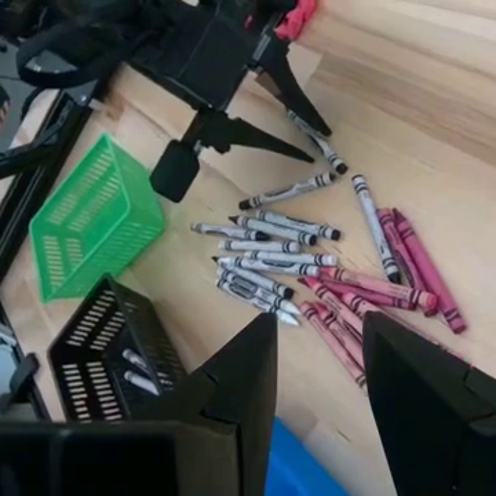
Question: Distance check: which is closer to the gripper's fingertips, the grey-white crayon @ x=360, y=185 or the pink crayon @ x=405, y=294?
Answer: pink crayon

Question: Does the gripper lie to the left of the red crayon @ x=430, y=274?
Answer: yes

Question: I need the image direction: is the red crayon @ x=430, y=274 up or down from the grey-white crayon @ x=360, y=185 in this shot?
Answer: down

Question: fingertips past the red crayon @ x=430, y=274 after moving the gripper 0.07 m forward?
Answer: no

